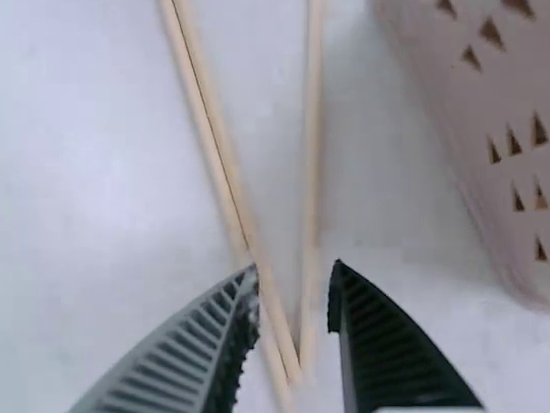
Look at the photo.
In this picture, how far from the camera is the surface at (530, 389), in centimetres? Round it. 16 cm.
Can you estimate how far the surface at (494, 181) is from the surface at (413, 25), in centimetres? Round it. 6 cm.
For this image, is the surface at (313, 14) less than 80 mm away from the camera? Nope.
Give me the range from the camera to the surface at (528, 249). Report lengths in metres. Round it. 0.15 m.
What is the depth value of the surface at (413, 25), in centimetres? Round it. 16 cm.
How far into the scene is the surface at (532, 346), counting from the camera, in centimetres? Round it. 17 cm.
